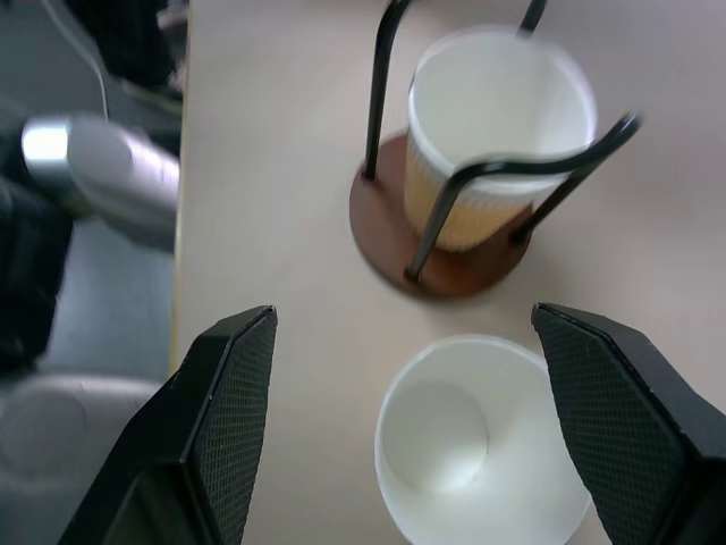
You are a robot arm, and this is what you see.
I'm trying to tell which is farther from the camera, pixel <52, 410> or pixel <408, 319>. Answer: Pixel <52, 410>.
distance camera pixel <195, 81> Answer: Approx. 28.0 cm.
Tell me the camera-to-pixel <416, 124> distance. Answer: Approx. 17.2 cm.
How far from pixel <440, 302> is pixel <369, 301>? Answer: Approx. 3.9 cm.
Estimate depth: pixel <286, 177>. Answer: Approx. 26.4 cm.
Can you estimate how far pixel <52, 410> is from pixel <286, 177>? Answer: Approx. 28.4 cm.
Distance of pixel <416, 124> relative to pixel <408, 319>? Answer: Approx. 10.9 cm.
